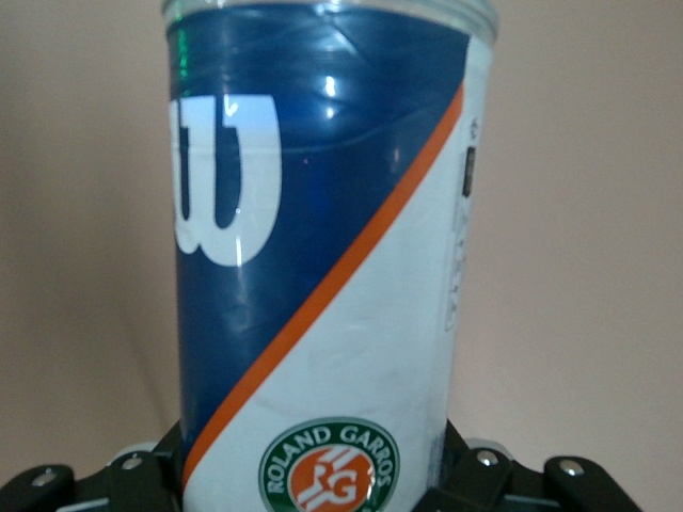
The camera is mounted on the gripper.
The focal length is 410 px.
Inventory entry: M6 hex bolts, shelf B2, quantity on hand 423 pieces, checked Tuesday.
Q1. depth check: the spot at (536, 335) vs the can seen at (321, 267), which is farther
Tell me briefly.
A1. The spot at (536, 335) is more distant.

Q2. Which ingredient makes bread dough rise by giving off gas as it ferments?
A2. Yeast

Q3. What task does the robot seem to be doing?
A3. It seems to be grasping or handling a tube-shaped container.

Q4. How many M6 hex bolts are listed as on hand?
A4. 423 pieces

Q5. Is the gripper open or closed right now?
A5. It looks partly open, with its two black fingers apart on either side of an object.

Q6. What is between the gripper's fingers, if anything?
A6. A Roland Garros tennis ball can

